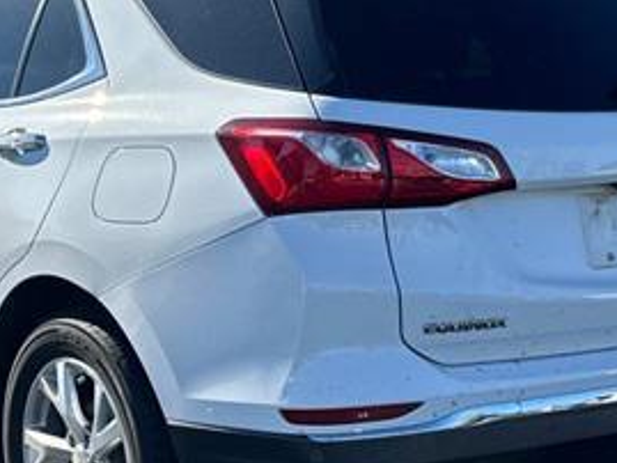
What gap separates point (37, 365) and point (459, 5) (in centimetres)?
151

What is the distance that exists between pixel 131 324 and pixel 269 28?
31.8 inches

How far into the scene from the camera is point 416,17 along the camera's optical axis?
363 cm

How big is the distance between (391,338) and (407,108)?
1.74 feet

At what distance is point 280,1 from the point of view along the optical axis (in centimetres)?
361

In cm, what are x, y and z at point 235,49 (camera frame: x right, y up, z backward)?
(-18, 45, -364)

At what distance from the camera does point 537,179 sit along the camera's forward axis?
3.50 metres

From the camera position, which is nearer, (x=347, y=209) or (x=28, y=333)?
(x=347, y=209)

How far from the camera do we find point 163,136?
3.66 metres

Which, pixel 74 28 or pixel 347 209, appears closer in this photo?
pixel 347 209

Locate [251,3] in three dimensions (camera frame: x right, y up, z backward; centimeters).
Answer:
(-14, 57, -367)

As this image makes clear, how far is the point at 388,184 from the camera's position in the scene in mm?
3347

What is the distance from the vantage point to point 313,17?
3542 mm

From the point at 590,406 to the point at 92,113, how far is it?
1.49 metres

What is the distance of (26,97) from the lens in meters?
4.21

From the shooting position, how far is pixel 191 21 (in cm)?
380

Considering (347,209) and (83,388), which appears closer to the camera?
(347,209)

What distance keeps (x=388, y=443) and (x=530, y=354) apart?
0.43m

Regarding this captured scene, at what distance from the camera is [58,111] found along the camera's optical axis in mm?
4030

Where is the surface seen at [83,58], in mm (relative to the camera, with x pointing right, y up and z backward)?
(-624, 480, -4067)

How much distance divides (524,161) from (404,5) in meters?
0.50
